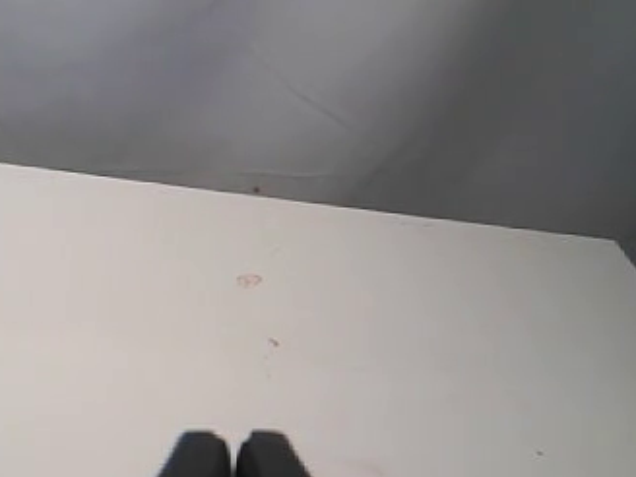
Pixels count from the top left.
Estimate the distance from the camera to the surface at <439, 183>. Give it in cm. -> 104.0cm.
Could you check if the surface at <92, 402> is closer to the camera than 80cm? Return a boolean. -> True
What's the z-distance of the surface at <239, 198> from the camera? Give it in cm. -> 69.6cm.
What's the range from the camera to the surface at <499, 381>? Give it in cm. -> 54.1cm.
Estimate the depth separation of the surface at <282, 190> relative to the surface at <520, 435>. Give it in cm. -> 52.5cm.
